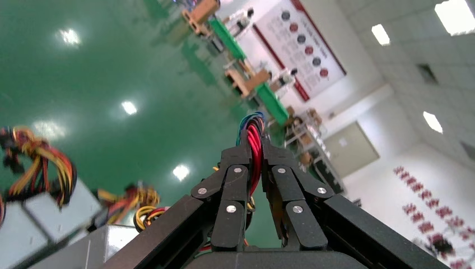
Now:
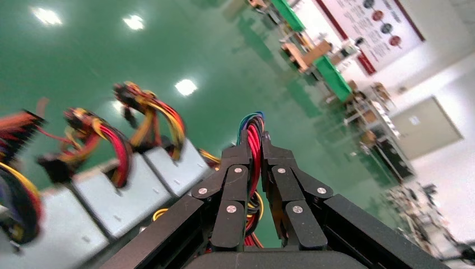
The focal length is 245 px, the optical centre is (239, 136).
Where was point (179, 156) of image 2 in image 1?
[67, 201]
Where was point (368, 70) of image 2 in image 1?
[304, 97]
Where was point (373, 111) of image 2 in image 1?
[308, 134]
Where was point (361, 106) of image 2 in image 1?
[298, 130]
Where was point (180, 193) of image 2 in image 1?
[60, 240]
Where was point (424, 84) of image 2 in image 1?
[348, 111]
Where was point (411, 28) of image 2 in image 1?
[336, 63]
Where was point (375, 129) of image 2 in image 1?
[311, 150]
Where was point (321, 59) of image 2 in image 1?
[261, 86]
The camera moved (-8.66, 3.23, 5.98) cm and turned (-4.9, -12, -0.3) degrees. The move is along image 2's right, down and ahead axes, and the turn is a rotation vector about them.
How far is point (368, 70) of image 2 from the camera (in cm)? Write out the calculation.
Same point in image 1: (304, 97)
Lens distortion: small
With the camera's turn undone = (304, 97) rotated by (4.9, 12, 0.3) degrees = (365, 71)
Shift in x = 365 - 368 = -3 px, too small to triangulate
Depth by eye ≈ 661.7 cm
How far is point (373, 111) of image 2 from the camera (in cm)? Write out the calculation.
Same point in image 1: (308, 134)
Lens distortion: small
With the camera's turn undone = (308, 134) rotated by (4.9, 12, 0.3) degrees = (368, 112)
Shift in x = 368 - 373 = -5 px, too small to triangulate
Depth by eye ≈ 593.9 cm
